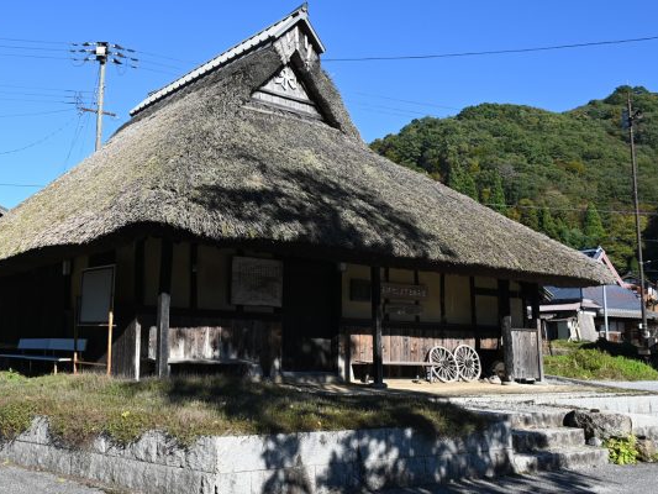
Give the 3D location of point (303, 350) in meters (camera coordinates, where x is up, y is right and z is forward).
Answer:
(-2.02, -0.51, 12.87)

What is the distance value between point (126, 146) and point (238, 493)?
35.4 ft

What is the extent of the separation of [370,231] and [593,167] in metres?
61.6

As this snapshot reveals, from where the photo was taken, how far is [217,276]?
11.8 m

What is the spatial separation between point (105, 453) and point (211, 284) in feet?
19.3

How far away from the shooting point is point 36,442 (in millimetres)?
6691

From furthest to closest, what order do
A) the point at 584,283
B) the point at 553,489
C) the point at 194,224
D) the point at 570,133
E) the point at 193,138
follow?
the point at 570,133 > the point at 584,283 > the point at 193,138 > the point at 194,224 > the point at 553,489

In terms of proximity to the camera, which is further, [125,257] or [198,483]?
[125,257]

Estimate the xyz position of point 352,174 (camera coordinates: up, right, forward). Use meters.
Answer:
(1.51, 0.49, 13.71)

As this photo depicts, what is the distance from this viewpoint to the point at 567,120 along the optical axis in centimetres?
7578

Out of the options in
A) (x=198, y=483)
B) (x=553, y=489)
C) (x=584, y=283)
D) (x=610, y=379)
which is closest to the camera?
(x=198, y=483)

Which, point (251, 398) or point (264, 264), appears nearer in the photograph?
point (251, 398)

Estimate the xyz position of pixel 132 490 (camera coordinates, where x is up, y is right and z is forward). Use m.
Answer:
(-2.09, -1.68, 5.64)

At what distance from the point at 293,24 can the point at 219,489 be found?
41.1 feet

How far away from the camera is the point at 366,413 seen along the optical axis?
6.63m

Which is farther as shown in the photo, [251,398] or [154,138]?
[154,138]

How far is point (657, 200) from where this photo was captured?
64.9m

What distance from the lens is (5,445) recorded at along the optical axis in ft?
23.1

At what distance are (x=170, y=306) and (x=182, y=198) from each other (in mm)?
2602

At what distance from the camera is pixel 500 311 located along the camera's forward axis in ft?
50.7

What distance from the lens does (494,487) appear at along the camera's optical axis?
6538 millimetres

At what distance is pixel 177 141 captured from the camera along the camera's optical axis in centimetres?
1131

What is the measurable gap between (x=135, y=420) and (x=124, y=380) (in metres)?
2.75
